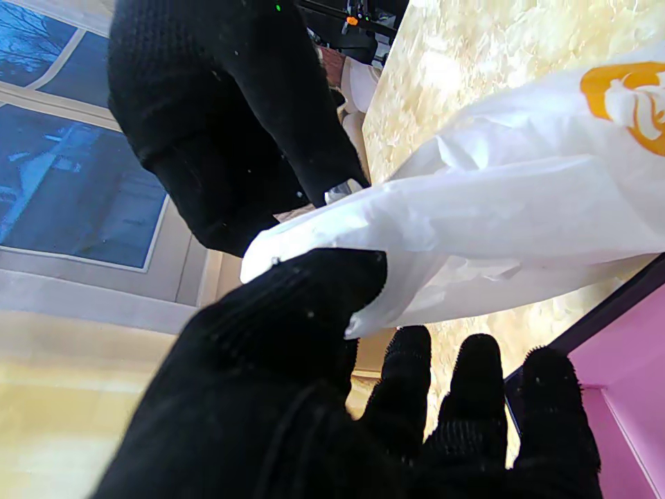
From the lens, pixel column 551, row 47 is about 32.2 cm away.
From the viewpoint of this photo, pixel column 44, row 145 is 47.3 cm away.
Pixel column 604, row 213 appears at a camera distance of 11.2 cm.
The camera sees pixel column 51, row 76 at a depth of 55.7 cm.
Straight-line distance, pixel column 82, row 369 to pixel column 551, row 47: 49.8 cm.
